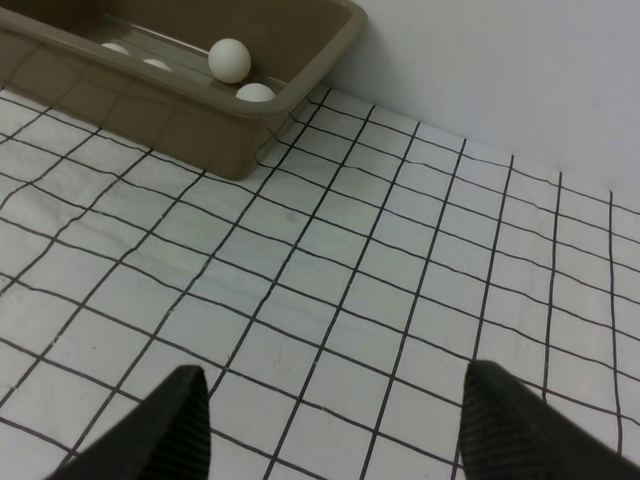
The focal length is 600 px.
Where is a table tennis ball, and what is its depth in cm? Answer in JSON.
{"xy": [229, 59], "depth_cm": 56.4}
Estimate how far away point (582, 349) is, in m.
0.426
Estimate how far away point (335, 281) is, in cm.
42.8
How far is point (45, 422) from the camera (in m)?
0.318
